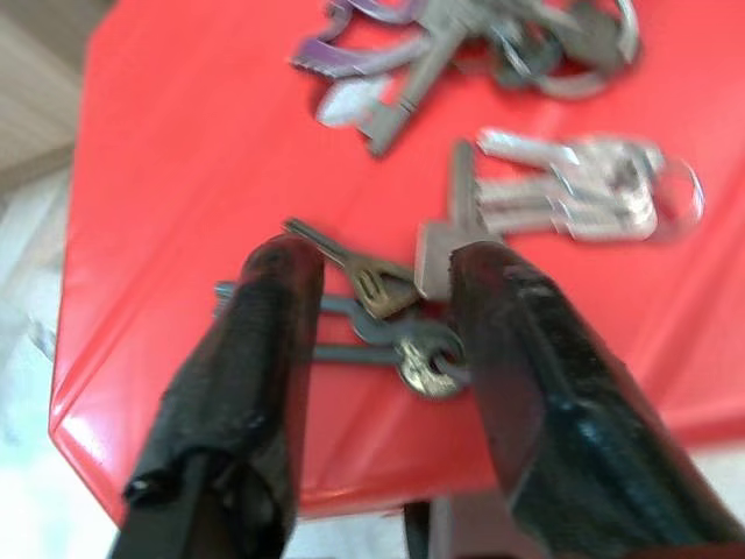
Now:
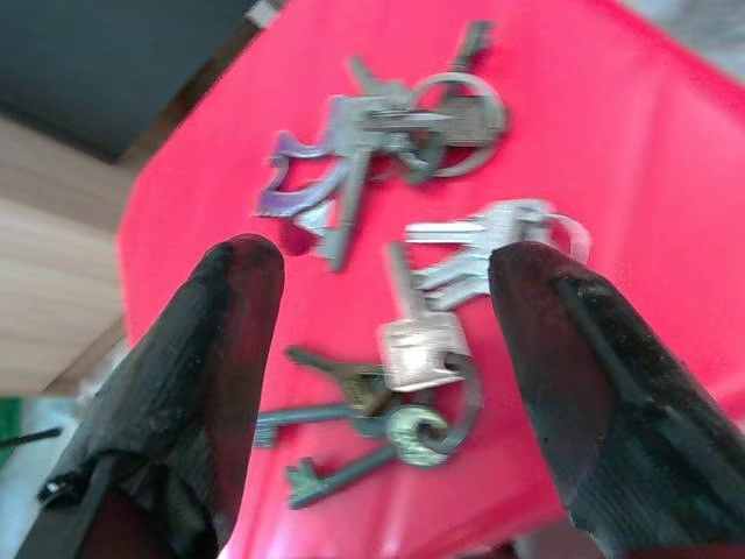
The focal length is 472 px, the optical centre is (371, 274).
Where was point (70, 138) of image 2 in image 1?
out of view
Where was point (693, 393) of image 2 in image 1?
on the gripper
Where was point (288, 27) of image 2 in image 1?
out of view
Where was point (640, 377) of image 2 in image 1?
on the gripper
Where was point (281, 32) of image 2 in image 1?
out of view
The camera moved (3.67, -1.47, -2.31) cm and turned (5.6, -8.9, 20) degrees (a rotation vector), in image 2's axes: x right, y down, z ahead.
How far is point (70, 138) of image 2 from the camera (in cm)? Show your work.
In image 1: out of view, so can't triangulate
Estimated depth ≈ 77.6 cm
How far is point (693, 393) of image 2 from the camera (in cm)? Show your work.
In image 1: it moves with the camera, so can't triangulate
Estimated depth ≈ 5.8 cm
